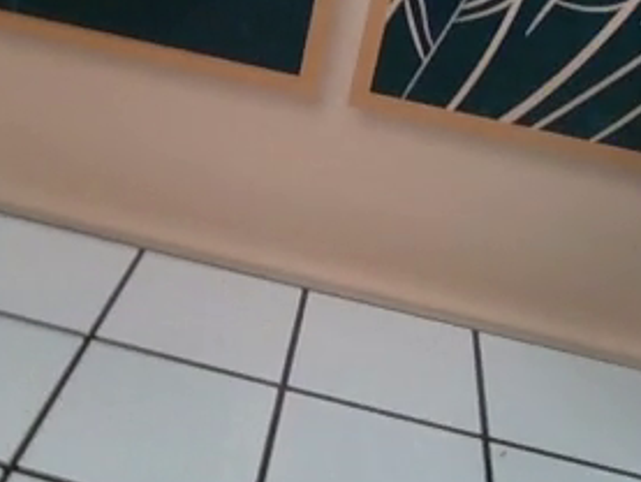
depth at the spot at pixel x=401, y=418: 18 inches
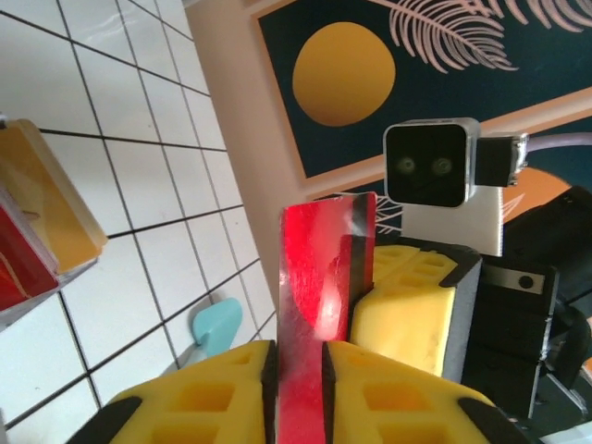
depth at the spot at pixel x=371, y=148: 26 inches
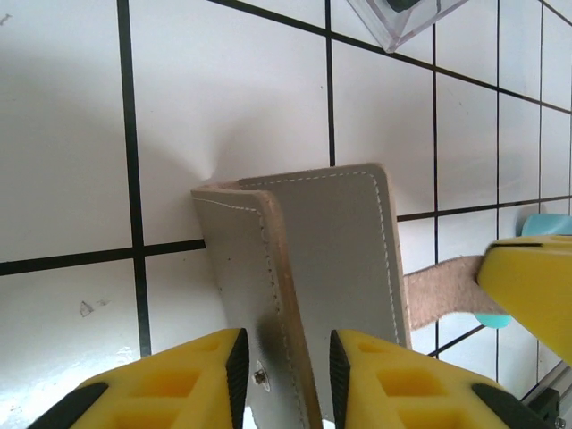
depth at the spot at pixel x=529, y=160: 14 inches
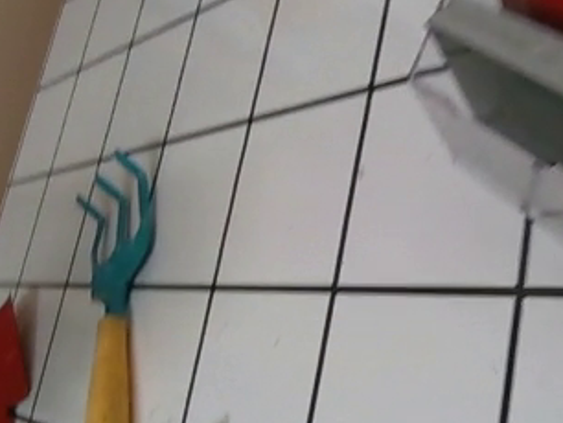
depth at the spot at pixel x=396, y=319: 12 inches
